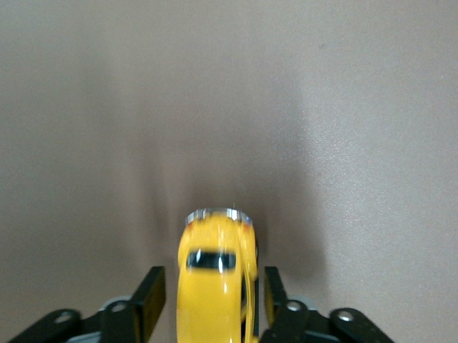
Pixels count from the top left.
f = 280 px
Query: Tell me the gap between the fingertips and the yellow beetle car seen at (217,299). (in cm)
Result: 3.7 cm in a straight line.
